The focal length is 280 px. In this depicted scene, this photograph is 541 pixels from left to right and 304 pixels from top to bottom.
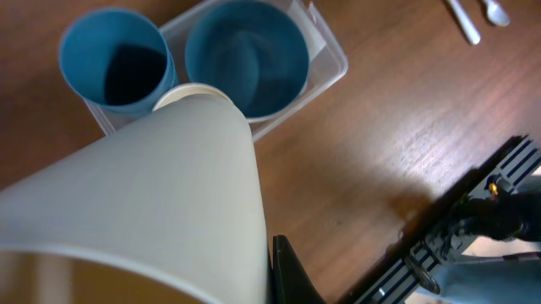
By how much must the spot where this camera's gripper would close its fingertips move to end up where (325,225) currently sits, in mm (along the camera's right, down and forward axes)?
(94, 90, 372)

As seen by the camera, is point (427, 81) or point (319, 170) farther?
point (427, 81)

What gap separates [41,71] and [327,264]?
550 mm

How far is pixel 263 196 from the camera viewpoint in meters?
0.46

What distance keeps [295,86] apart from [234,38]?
0.425 ft

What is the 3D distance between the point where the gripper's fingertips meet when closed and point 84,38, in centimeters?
27.4

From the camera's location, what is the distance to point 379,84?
0.50 metres

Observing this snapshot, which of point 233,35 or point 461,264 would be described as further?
point 461,264

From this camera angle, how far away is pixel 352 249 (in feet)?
1.55

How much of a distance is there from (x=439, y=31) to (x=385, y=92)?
17.0cm

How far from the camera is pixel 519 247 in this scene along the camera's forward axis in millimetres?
494

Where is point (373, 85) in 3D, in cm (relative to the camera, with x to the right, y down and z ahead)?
(18.5, -12.1, 49.7)

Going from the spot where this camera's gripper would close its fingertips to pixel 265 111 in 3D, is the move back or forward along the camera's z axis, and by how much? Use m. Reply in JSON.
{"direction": "forward", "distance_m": 0.311}

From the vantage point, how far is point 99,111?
1.112 ft

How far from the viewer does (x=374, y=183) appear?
486 millimetres

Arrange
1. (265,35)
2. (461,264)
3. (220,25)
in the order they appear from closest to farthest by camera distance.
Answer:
(220,25) → (265,35) → (461,264)

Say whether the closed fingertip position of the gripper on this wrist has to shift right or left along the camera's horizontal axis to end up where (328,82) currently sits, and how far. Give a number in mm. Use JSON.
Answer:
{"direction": "right", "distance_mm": 81}

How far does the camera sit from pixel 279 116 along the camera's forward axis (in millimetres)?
365

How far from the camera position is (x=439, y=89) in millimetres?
516

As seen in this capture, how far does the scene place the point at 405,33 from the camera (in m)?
0.51

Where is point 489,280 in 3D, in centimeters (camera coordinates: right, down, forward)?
(32.8, 19.3, 40.7)

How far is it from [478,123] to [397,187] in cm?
21.1

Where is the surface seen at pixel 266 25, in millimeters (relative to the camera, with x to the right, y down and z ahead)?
(-7, -189, 408)

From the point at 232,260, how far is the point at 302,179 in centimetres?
40.9

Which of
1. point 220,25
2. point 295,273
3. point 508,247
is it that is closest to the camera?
point 295,273

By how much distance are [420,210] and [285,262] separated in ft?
1.66

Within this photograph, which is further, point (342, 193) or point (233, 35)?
point (342, 193)
